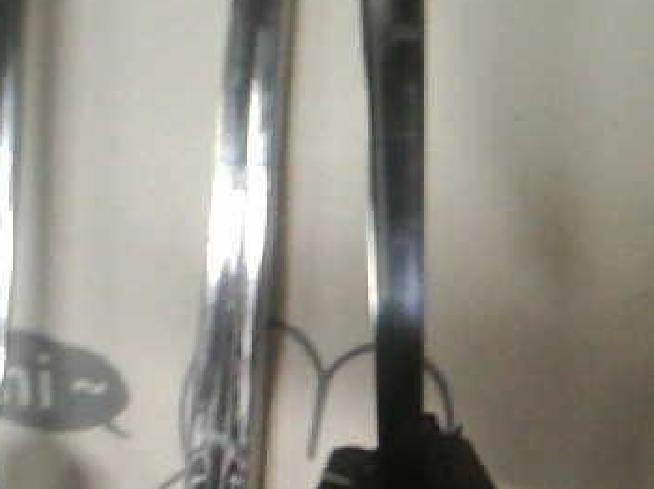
| the spot at pixel [169, 413] camera distance | 165 mm |
| depth at the spot at pixel [120, 437] | 168 mm |
| distance camera to the spot at pixel [544, 116] | 138 mm |
| depth at the spot at pixel [290, 191] | 151 mm |
| Euclidean distance the spot at pixel [290, 191] to the spot at pixel [111, 366] | 47 mm |
| camera-to-spot at pixel [503, 68] distance | 138 mm |
| distance from camera to the spot at pixel [25, 366] | 170 mm |
